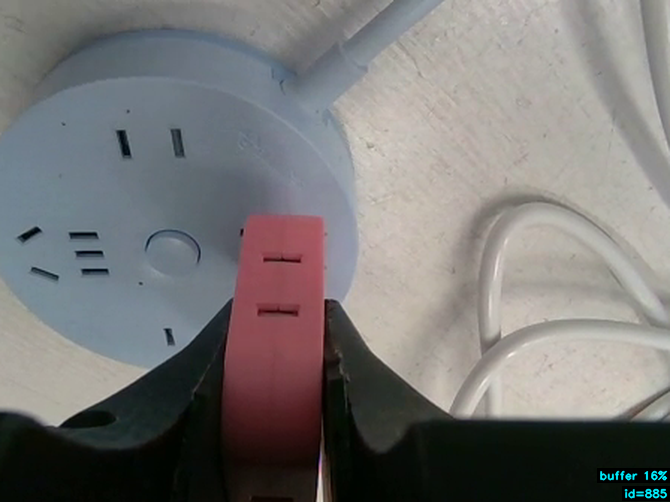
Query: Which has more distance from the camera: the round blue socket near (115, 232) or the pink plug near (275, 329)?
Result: round blue socket
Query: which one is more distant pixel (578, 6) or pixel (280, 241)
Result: pixel (578, 6)
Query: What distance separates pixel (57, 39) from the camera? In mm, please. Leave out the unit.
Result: 147
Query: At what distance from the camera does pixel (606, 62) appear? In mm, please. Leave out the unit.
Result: 158
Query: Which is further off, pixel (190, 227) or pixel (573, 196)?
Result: pixel (573, 196)
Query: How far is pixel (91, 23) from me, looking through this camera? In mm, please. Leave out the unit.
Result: 145
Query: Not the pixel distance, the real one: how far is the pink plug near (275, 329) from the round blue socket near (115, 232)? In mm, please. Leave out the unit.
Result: 71
